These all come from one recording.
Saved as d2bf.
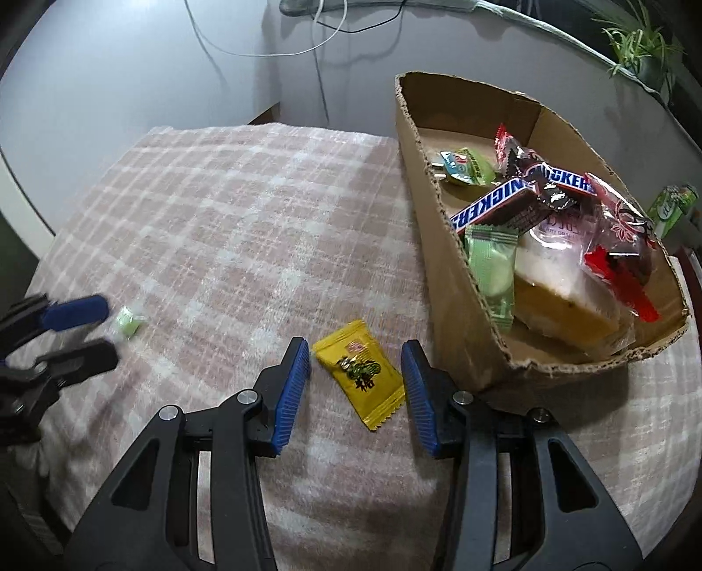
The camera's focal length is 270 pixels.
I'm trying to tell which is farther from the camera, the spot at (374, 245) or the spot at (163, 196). the spot at (163, 196)
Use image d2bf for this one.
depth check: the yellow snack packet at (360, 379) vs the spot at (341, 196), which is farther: the spot at (341, 196)
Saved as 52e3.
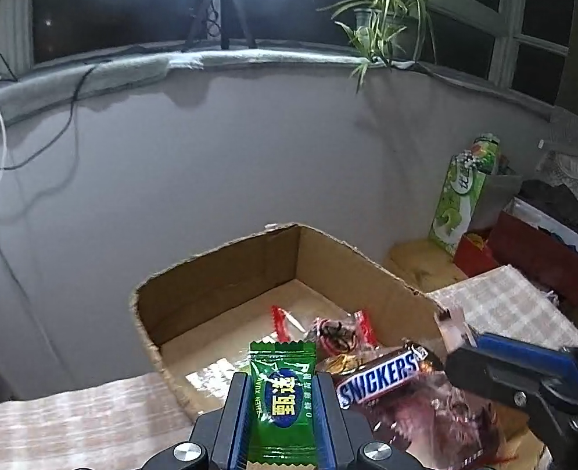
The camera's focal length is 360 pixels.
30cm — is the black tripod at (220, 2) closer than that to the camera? no
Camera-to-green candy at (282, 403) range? 11cm
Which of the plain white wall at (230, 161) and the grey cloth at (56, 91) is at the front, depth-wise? the grey cloth
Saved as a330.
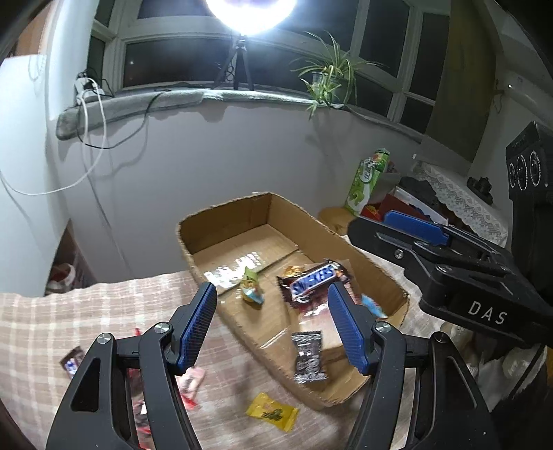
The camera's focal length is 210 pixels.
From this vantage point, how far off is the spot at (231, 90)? 46cm
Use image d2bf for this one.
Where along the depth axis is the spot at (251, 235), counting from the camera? 16cm
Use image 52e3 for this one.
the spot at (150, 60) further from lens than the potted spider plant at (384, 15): no
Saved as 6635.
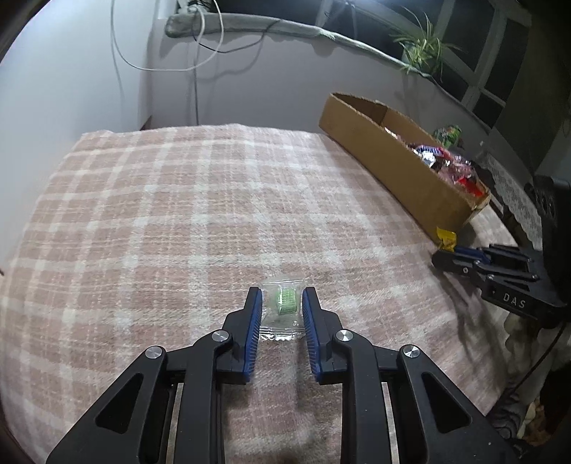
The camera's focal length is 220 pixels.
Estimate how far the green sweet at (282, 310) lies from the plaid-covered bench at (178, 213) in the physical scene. 11cm
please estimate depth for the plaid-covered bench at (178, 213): 15cm
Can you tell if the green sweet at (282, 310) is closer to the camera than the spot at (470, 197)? yes
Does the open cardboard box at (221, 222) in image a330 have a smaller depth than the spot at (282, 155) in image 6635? no
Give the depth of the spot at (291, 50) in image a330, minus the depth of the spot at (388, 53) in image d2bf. 56cm
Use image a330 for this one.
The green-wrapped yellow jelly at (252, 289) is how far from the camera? 23cm
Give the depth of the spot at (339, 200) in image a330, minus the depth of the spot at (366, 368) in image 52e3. 71cm
